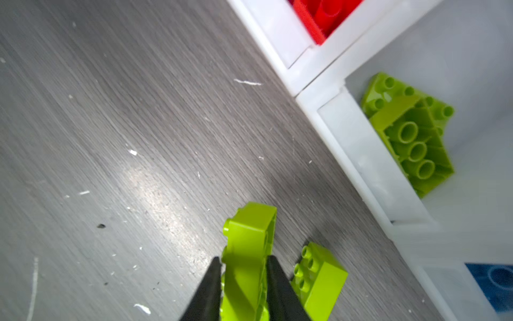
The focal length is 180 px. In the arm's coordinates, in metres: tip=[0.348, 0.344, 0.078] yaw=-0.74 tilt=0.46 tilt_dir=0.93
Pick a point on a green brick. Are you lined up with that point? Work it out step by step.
Green brick: pixel (250, 230)
Going straight down, the gripper lands at: (243, 264)
Offset right in the picture ~ 0.003 m
Offset up in the picture ~ 0.019 m
Picture right, in the arm's axes = (cos(yaw), sin(yaw)) = (cos(-0.74), sin(-0.74)) = (0.738, -0.674)
Picture up, in the arm's axes = (-sin(yaw), cos(yaw)) = (0.674, 0.738)
Move = offset right * picture right + offset up * picture up = 0.003 * (0.738, -0.674) + 0.019 * (0.674, 0.738) = (0.015, 0.012) m
Goal = tip + move = (0.348, 0.344) + (0.015, 0.012) = (0.363, 0.356) m
Length of the move = sqrt(0.015**2 + 0.012**2) = 0.019 m
Lined up (within 0.02 m)? 0.019 < 0.02, so yes
